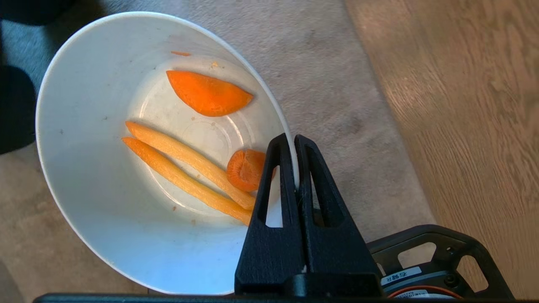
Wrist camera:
1. Measure the scraps for me, longest side. Report lengths in centimetres.
About 3.9 cm, I think.
2. The scraps — how wide is it in reality (centimetres)?
About 2.0 cm.
3. Estimate the real-world distance between the dish and the scraps. Report lengths in centimetres.
Around 7.4 cm.
4. How far away from the viewer does the scraps sit (centimetres)?
Estimated at 13.5 cm.
5. Which is the closer of the two, the rug or the dish?
The dish is closer to the camera.
